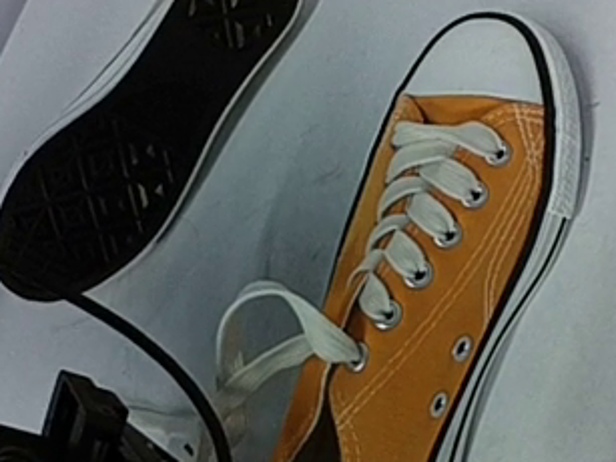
**From this vantage point, how far off is the spot at pixel (207, 115)?**
14.6 in.

**Depth reading at the spot at pixel (544, 342)?**
9.5 in.

**So is the spot at pixel (596, 264) further from the camera than 7 in, would you say? Write 1 for yes and 0 for no.**
1

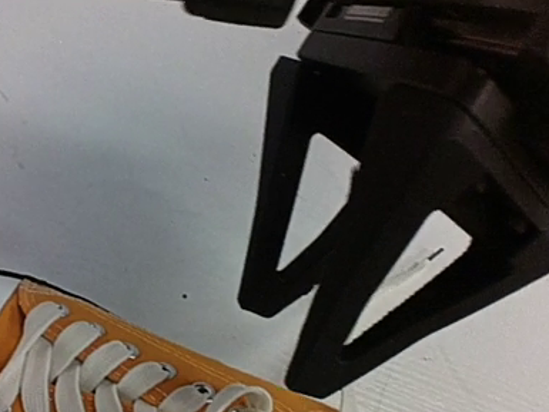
**From this vantage point, how far off is the spot at pixel (50, 73)?**
12.5 in.

**Depth reading at the spot at pixel (380, 223)?**
3.8 in.

**So is the spot at pixel (19, 116) further from the camera than 30 in, would you say? Write 1 for yes and 0 for no.**
0

